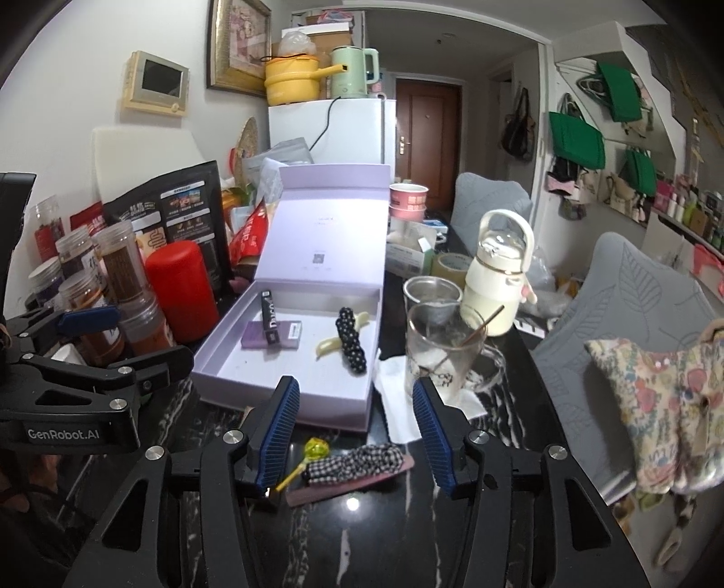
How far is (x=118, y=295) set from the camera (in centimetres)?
28.6

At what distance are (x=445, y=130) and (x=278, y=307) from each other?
12.673ft

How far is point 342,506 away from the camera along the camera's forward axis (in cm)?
21.9

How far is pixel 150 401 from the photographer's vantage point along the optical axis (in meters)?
0.305

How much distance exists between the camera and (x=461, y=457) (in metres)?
0.075

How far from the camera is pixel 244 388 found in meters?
0.283

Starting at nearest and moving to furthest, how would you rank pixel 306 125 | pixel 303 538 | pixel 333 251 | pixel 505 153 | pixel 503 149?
pixel 303 538, pixel 333 251, pixel 306 125, pixel 503 149, pixel 505 153

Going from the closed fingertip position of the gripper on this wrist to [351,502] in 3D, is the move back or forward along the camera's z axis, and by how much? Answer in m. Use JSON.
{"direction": "forward", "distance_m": 0.094}

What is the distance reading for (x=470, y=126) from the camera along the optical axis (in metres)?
2.804

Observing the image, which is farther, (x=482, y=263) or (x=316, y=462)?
(x=482, y=263)

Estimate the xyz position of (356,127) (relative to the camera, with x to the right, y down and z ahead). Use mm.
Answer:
(3, -701, 915)

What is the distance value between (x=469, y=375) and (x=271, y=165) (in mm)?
631

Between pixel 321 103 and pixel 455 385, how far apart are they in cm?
107.1

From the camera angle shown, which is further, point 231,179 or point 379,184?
point 231,179

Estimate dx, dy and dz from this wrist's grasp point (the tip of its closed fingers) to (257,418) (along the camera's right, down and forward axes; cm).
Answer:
(-3.6, 0.3, -3.9)

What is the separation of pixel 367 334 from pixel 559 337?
42.5 centimetres

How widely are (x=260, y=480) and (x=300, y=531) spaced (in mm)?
204

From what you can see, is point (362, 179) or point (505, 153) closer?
point (362, 179)

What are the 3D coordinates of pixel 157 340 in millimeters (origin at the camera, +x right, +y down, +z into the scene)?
(-287, 46, 326)

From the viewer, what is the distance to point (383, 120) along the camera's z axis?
90.2cm

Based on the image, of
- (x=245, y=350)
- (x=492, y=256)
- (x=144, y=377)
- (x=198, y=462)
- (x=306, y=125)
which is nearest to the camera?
(x=198, y=462)

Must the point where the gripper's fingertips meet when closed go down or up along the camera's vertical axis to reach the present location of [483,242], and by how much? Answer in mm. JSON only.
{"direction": "up", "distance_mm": 135}

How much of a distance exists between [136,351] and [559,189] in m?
2.157

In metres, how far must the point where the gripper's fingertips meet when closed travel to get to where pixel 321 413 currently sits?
0.177

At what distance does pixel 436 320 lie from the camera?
1.036ft

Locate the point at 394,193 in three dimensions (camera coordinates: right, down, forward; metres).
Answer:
(0.083, -0.245, 0.555)

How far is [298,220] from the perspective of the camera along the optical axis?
0.503 meters
